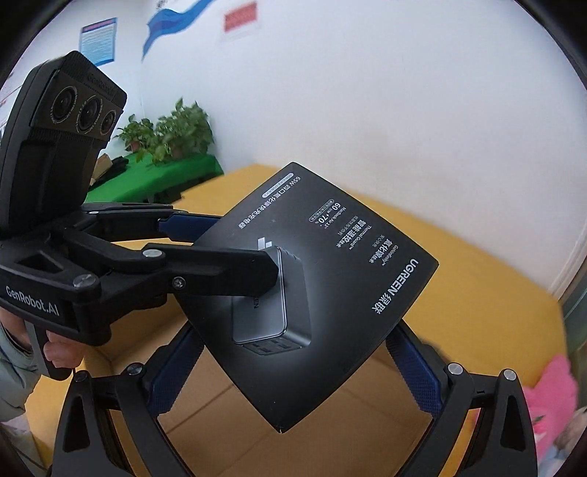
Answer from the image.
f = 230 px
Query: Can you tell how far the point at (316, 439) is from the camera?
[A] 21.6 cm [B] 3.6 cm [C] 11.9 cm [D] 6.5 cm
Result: [A]
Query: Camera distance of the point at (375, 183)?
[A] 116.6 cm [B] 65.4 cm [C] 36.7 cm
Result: [B]
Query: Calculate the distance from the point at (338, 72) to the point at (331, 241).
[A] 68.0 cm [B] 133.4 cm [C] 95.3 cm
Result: [A]
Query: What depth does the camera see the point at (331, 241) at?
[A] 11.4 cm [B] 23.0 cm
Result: [A]
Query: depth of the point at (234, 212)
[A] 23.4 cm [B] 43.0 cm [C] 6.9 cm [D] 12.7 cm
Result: [D]
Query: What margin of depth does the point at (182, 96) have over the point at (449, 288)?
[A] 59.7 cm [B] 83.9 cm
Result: [A]
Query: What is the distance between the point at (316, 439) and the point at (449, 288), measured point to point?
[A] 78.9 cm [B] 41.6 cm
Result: [B]
